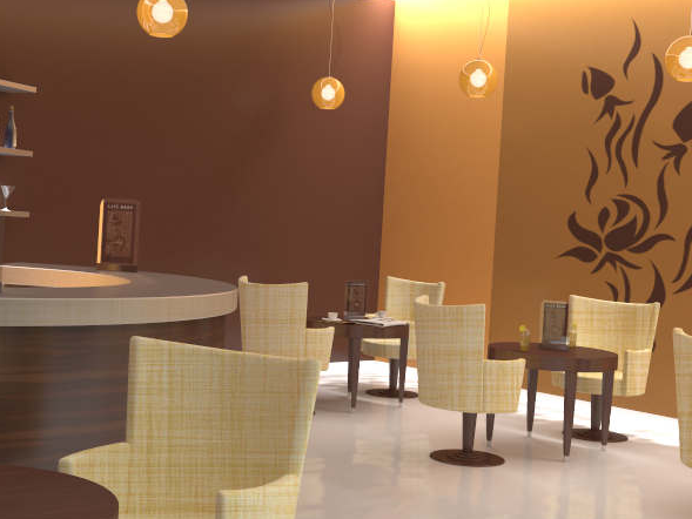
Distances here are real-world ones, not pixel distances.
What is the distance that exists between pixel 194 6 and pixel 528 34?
2.96m

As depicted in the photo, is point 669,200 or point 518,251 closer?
point 669,200

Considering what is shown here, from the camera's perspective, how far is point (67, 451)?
3892 millimetres

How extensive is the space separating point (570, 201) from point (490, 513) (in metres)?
4.15

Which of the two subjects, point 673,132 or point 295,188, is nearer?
point 673,132

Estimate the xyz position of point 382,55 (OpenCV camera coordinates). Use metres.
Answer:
(0.37, -2.07, 10.54)

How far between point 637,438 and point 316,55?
4.66 m

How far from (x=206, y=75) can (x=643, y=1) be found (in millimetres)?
3717

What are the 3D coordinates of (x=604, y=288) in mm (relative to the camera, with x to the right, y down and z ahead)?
(2143, 238, 8626)

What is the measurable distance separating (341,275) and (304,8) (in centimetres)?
261

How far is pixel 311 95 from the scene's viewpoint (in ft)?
30.6

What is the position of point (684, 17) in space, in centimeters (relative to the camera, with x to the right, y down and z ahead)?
(266, -190, 813)

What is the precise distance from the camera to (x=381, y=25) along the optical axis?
1051 centimetres

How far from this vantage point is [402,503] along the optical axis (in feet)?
18.0

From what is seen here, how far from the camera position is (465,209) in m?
9.81

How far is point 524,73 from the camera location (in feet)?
30.6

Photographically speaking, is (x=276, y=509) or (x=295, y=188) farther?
(x=295, y=188)

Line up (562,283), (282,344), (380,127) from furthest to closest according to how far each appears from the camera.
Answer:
1. (380,127)
2. (562,283)
3. (282,344)

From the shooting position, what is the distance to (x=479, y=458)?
21.6ft

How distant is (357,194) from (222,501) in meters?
7.73

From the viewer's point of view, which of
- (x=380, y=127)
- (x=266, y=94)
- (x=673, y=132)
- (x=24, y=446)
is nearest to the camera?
(x=24, y=446)

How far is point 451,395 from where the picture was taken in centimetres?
636

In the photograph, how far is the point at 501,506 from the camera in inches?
217
